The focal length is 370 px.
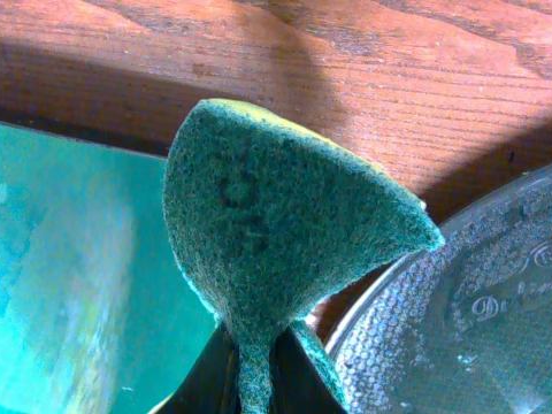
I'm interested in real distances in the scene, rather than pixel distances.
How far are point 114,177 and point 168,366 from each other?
0.129 m

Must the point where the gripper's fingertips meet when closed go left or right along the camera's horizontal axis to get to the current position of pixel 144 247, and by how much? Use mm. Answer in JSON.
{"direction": "left", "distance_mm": 67}

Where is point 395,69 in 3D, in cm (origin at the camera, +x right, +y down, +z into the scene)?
(5.3, -6.2, 17.2)

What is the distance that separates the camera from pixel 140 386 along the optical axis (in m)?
0.245

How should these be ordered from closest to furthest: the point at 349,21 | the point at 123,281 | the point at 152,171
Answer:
1. the point at 349,21
2. the point at 152,171
3. the point at 123,281

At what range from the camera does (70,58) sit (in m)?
0.169

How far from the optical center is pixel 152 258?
0.680ft

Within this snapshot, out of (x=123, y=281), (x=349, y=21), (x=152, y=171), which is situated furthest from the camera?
(x=123, y=281)

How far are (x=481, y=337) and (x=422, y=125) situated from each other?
5.11 inches

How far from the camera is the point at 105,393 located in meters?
0.249

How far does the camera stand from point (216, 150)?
0.089 meters

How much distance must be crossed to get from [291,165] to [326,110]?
3.95 inches

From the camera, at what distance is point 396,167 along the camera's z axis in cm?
18.9

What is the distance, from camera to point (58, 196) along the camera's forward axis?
19.3 centimetres

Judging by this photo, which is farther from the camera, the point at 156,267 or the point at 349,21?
the point at 156,267

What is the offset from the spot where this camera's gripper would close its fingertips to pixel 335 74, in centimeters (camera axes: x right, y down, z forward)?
(3.4, -9.4, 7.7)

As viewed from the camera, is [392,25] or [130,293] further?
[130,293]

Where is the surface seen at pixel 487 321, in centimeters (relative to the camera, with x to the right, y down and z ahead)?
(11.8, 6.4, 21.6)

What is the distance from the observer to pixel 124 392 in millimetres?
248

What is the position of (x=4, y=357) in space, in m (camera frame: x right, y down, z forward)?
(-0.182, 0.100, 0.236)

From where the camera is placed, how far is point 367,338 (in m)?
0.221

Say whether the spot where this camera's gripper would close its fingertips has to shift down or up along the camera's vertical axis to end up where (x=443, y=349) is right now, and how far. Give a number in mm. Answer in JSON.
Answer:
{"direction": "down", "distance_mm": 50}

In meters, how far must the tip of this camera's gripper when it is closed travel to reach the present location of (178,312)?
0.139

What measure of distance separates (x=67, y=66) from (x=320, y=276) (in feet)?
0.526

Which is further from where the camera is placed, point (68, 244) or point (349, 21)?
point (68, 244)

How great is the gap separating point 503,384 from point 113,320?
9.54 inches

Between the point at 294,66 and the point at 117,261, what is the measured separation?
14.3 cm
